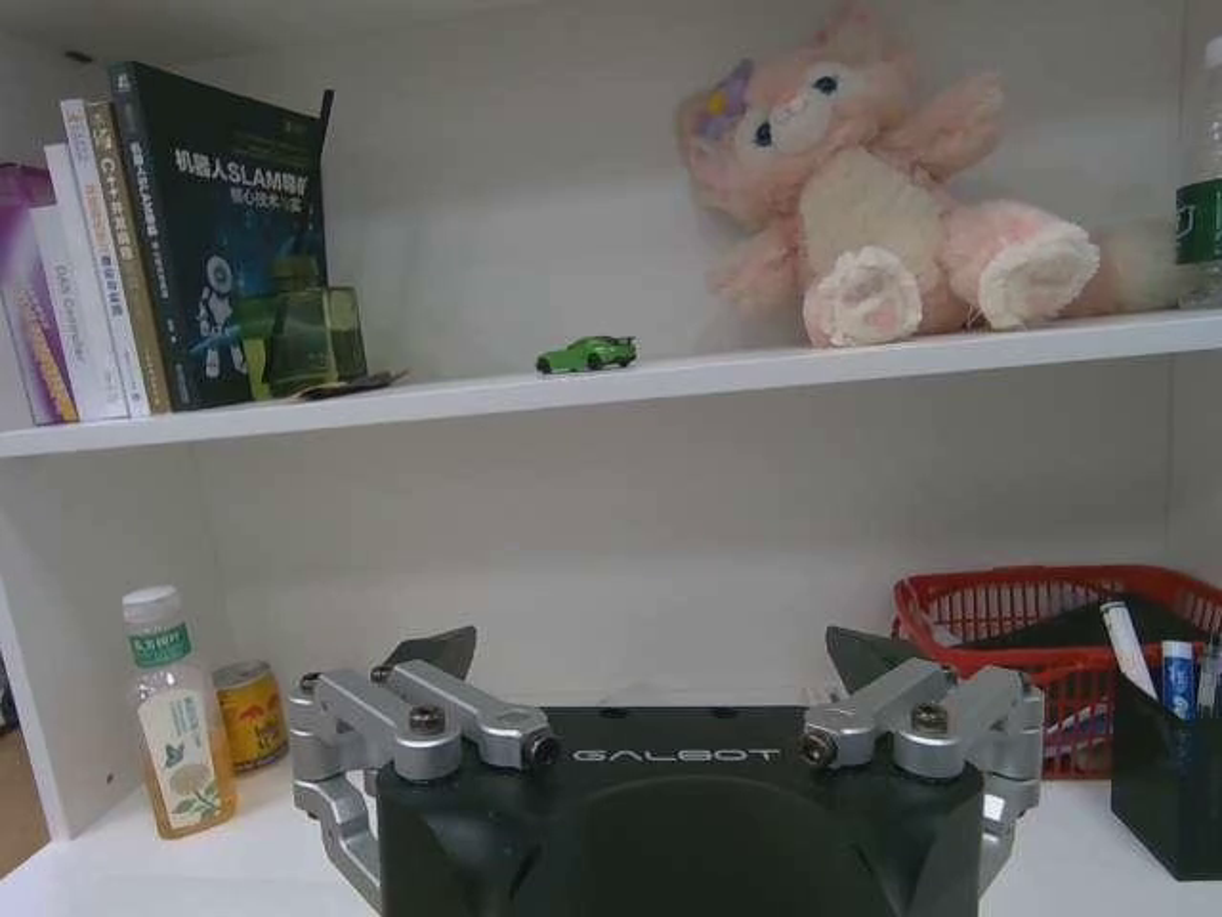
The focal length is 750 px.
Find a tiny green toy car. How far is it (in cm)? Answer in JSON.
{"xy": [587, 354], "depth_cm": 54.2}
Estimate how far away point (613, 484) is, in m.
0.741
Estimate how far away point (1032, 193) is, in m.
0.641
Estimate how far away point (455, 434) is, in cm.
75.5
